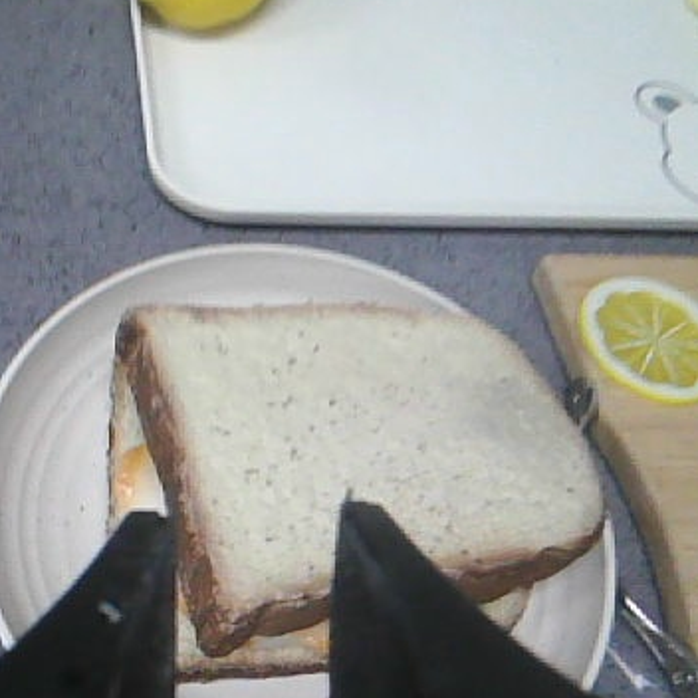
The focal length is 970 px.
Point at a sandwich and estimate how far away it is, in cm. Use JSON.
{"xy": [256, 417], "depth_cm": 28.1}
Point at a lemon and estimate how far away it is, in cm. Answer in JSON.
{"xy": [657, 342], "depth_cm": 37.2}
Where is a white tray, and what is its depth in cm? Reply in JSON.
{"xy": [476, 68], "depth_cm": 48.9}
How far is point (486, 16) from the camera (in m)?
0.520
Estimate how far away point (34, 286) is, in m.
0.362
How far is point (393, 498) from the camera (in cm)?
27.6
